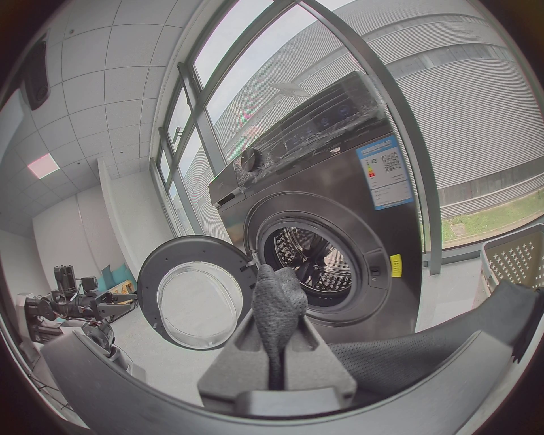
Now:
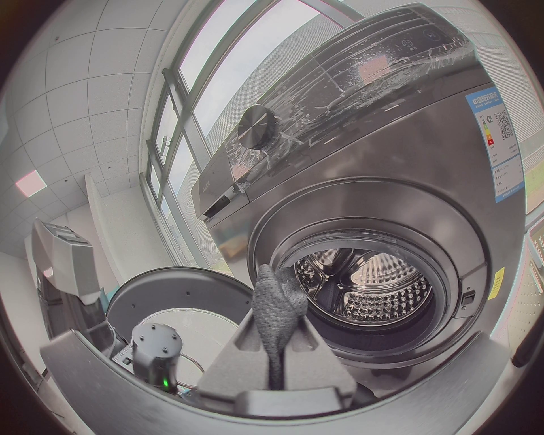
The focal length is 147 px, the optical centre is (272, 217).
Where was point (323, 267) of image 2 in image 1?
[303, 250]
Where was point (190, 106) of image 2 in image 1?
[203, 101]
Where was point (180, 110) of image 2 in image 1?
[193, 104]
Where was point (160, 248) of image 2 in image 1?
[166, 230]
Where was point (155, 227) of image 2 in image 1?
[162, 211]
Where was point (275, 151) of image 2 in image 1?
[259, 174]
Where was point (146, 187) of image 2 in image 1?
[155, 171]
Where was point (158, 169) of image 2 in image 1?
[169, 155]
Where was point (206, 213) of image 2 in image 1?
[218, 202]
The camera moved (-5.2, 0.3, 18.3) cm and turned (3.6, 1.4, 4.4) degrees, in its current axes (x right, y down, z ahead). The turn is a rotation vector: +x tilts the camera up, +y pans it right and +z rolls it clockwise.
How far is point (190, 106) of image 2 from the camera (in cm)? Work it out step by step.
Match in image 1: (203, 101)
Lens distortion: too large to triangulate
Estimated depth ≈ 121.3 cm
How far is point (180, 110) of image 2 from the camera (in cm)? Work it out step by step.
Match in image 1: (193, 104)
Lens distortion: too large to triangulate
Estimated depth ≈ 121.3 cm
